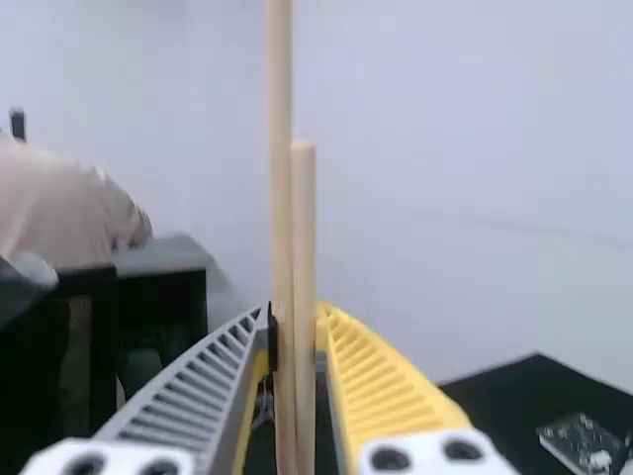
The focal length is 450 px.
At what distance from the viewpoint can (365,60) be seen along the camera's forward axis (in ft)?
3.377

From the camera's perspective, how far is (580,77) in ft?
2.132

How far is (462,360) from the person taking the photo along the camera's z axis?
905mm

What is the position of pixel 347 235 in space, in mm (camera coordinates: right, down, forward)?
(82, -5, 1157)

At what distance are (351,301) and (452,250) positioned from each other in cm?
36.9

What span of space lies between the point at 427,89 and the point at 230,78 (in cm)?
80.9

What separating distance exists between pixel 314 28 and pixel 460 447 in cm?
124.1

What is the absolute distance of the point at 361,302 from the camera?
1.146m

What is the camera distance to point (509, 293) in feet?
2.626

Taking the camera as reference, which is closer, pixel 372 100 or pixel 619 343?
pixel 619 343

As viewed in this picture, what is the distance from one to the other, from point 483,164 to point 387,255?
32.2 cm

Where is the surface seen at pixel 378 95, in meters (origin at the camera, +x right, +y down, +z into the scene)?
(0.140, -0.318, 1.007)

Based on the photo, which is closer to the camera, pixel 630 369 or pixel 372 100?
pixel 630 369

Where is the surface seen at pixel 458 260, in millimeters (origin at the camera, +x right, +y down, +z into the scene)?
(281, 47, 881)

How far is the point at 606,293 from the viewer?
2.165 feet

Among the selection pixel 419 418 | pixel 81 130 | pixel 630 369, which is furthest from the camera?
pixel 81 130

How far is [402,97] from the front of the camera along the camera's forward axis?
37.34 inches

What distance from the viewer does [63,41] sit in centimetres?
142.6

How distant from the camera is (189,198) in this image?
1.702 m

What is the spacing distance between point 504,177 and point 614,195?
0.179 meters

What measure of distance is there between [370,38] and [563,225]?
0.587 m

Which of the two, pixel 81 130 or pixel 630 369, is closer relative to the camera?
pixel 630 369

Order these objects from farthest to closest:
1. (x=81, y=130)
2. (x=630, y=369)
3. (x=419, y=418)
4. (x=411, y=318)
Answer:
1. (x=81, y=130)
2. (x=411, y=318)
3. (x=630, y=369)
4. (x=419, y=418)
